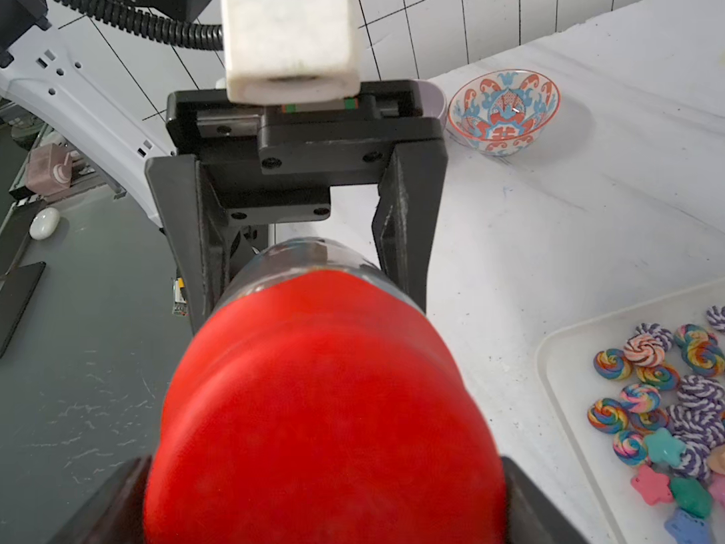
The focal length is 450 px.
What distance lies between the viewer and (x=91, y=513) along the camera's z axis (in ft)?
0.249

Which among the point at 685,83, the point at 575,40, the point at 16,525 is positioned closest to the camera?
the point at 16,525

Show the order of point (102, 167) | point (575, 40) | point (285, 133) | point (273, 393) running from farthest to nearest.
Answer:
point (575, 40) > point (102, 167) > point (285, 133) > point (273, 393)

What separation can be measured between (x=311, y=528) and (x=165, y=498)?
0.078 ft

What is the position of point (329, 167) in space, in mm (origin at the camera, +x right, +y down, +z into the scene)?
(-14, -40, 179)

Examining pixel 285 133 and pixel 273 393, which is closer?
pixel 273 393

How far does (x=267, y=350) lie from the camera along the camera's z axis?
0.072 m

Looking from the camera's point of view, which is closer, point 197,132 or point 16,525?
point 197,132

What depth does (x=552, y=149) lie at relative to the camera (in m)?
0.549

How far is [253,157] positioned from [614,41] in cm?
63.2

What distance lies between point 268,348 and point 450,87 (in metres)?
0.667

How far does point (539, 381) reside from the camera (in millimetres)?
416

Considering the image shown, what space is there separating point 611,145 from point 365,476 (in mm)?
558

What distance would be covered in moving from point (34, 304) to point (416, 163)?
0.727 meters

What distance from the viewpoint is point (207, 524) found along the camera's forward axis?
0.240 ft

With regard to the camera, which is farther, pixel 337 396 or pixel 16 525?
pixel 16 525

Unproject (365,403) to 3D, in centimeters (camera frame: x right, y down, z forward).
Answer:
(0.0, 1.9, 7.4)

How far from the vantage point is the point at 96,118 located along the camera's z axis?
0.367 metres

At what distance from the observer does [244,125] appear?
0.169 m

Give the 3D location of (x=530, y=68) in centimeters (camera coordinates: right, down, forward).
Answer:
(23.2, -26.8, 63.4)

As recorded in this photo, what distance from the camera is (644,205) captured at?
0.481 m

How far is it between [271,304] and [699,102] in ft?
2.034

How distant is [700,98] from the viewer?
530 millimetres
